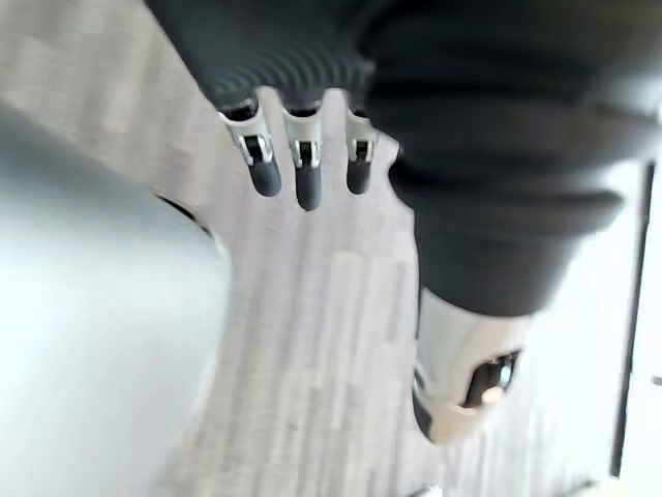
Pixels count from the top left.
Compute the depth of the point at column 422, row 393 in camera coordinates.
9.2 centimeters
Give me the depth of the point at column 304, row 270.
69.4 centimeters
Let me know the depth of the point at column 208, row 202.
57.8 centimeters
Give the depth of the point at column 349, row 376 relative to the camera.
77.2 centimeters
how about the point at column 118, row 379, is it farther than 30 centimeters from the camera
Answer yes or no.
no
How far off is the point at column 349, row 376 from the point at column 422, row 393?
72.5 centimeters
